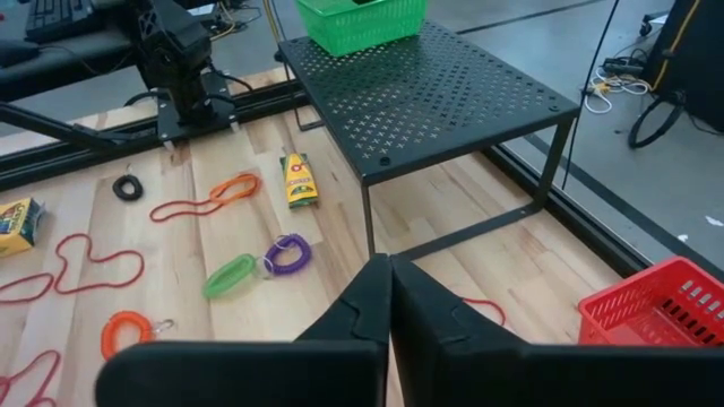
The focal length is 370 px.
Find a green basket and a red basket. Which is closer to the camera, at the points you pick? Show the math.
Green basket: pixel (351, 26), depth ≈ 42.7 cm
Red basket: pixel (660, 310), depth ≈ 32.7 cm
Compare the depths: 32.7 < 42.7
Closer to the camera: red basket
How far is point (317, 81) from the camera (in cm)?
41.1
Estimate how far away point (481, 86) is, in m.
0.37
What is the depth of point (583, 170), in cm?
171.3
